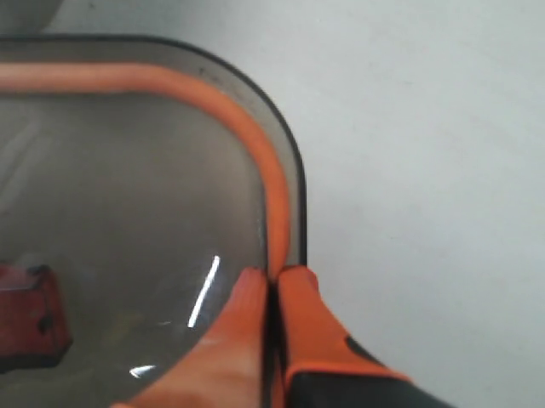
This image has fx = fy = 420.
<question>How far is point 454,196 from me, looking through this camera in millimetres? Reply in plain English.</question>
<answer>Around 234 mm.</answer>
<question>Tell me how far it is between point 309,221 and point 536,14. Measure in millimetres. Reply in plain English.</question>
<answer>Around 173 mm.</answer>
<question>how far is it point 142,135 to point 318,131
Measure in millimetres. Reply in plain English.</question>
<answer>My estimate is 88 mm.</answer>
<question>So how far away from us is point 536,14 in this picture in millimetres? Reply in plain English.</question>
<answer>About 237 mm.</answer>
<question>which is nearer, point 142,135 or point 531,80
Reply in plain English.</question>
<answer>That would be point 142,135.</answer>
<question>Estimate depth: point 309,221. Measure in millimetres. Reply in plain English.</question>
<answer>Maybe 221 mm.</answer>
